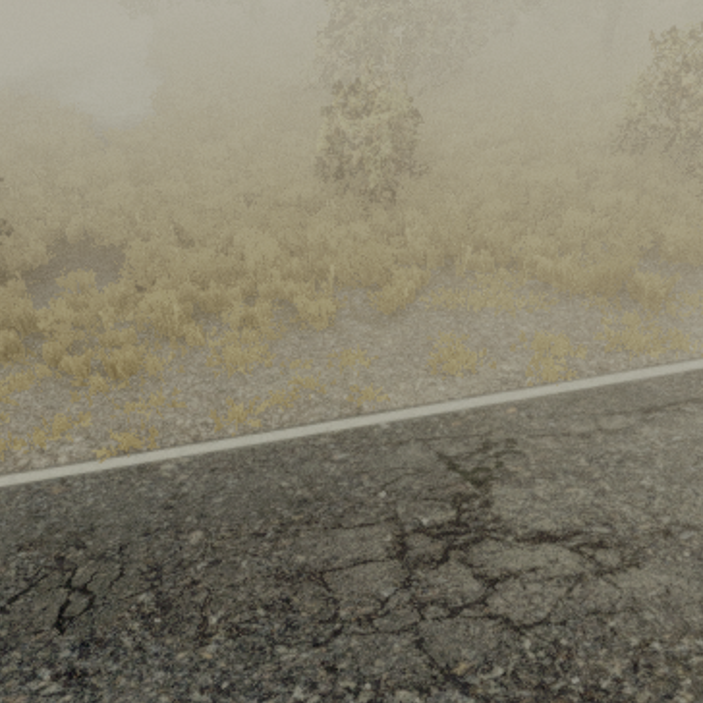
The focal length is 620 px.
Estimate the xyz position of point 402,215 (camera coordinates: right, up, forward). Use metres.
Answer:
(0.83, 2.29, 11.23)

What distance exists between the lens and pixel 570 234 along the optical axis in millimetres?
9578

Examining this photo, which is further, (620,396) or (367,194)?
(367,194)

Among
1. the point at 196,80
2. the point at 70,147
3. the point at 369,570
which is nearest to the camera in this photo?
the point at 369,570

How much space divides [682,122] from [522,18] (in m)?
18.5

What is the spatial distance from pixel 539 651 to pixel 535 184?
9.24 meters

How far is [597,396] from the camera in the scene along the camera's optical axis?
646 cm

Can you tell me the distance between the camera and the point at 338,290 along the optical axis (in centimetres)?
897

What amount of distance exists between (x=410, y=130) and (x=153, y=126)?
8.69m

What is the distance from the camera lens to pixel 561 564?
459 centimetres

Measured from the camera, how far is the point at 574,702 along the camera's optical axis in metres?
3.70

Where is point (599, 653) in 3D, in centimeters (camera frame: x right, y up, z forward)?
(161, -198, 398)

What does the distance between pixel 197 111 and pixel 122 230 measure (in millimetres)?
7887

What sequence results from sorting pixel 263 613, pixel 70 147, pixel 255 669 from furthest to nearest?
pixel 70 147
pixel 263 613
pixel 255 669

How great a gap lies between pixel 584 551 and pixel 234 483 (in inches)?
116

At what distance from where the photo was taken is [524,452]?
18.8 feet

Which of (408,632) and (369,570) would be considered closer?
(408,632)

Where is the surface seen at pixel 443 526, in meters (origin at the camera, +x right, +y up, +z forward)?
(0.73, -1.43, 4.96)

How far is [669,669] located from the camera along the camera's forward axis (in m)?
3.89

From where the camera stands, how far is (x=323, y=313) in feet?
25.9

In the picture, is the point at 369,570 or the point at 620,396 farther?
the point at 620,396

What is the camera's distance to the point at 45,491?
17.9 feet

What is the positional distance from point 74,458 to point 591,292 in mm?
6715
